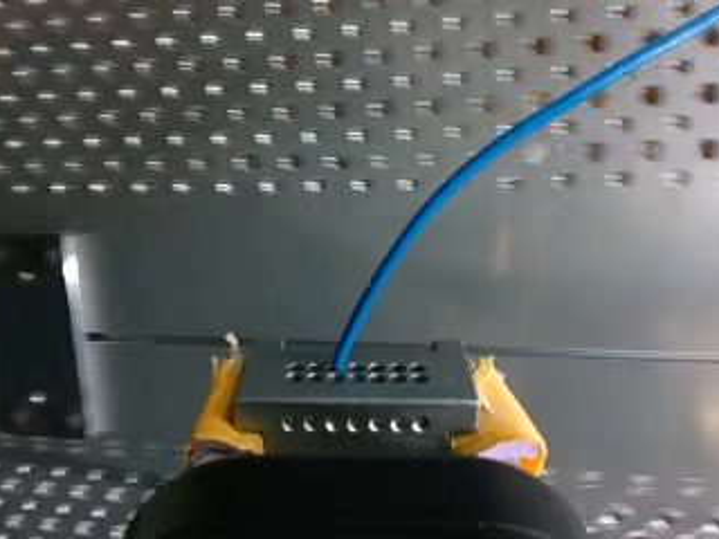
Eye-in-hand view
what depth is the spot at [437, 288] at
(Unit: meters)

0.282 meters.

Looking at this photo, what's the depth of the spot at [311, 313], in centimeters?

29.5 centimeters.

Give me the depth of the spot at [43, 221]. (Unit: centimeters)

31.2 centimeters.

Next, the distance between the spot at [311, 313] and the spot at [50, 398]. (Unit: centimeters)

13.8 centimeters.

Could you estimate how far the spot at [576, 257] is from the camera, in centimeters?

27.0 centimeters.

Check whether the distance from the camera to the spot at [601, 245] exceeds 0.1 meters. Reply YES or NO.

YES.

